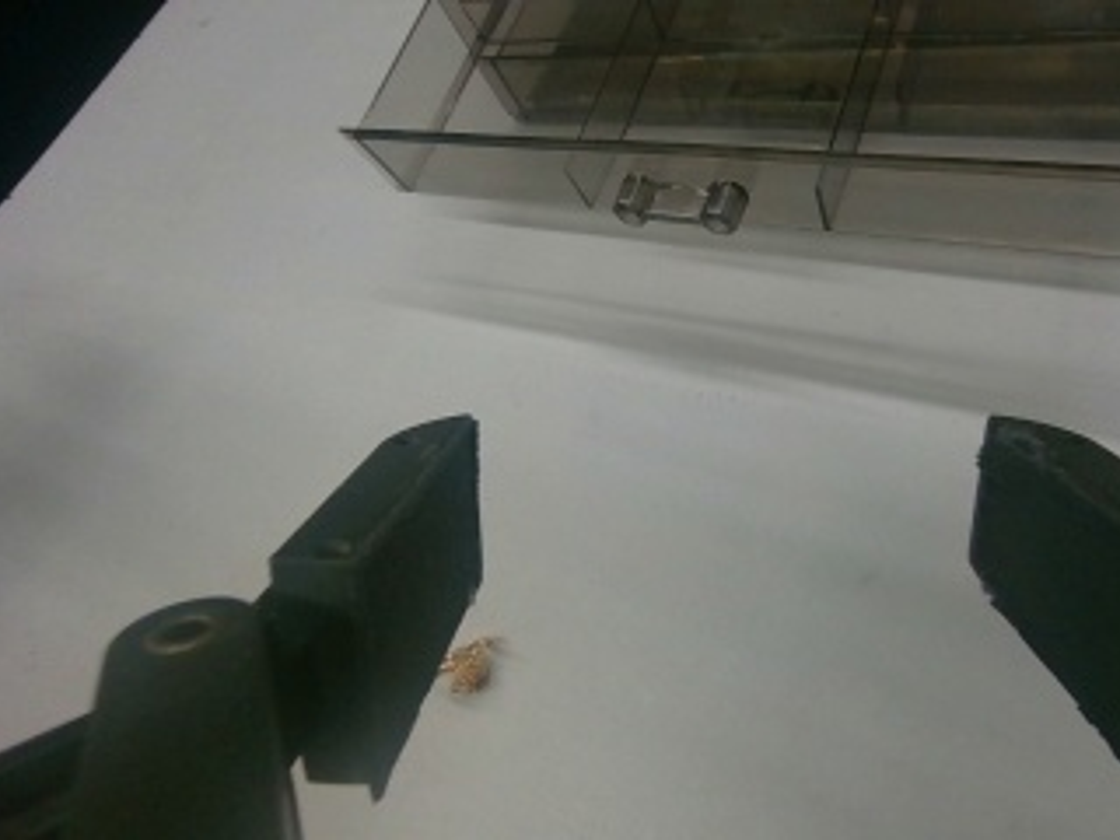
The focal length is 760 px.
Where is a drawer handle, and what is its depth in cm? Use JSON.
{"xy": [649, 201], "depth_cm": 19.7}
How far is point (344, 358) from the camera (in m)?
0.28
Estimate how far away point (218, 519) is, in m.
0.27
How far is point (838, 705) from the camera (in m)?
0.18
